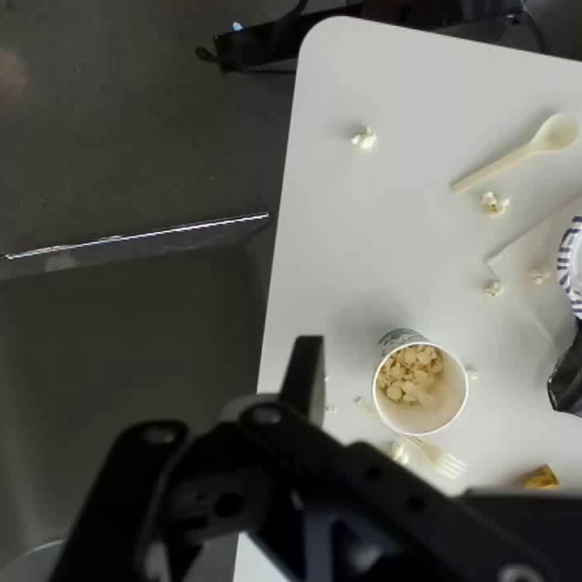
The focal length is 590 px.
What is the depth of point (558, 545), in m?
0.085
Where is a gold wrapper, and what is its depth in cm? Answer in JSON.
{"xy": [539, 478], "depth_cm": 68.2}
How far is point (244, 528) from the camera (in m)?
0.117
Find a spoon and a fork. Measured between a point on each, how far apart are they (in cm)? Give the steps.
Spoon: at (518, 153), depth ≈ 61.6 cm
Fork: at (436, 457), depth ≈ 67.1 cm
Gap in the image plane ≈ 34.1 cm
Depth gap = 67.1 - 61.6 = 5.5 cm
Straight-line distance = √(gap in the image plane² + depth gap²) = √(34.1² + 5.5²) = 34.5 cm
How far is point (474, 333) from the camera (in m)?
0.650
